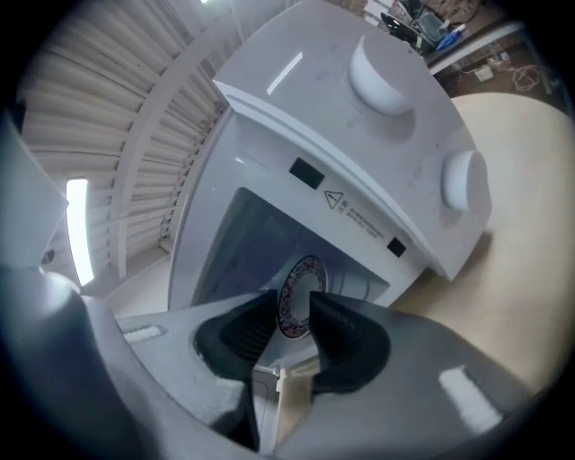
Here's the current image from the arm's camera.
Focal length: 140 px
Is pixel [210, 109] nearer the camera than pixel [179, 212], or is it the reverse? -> pixel [210, 109]
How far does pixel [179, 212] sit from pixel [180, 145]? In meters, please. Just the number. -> 1.46
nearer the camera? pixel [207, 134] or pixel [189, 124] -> pixel [189, 124]
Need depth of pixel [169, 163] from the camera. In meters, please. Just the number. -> 1.73
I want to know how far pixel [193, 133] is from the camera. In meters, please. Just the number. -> 1.82
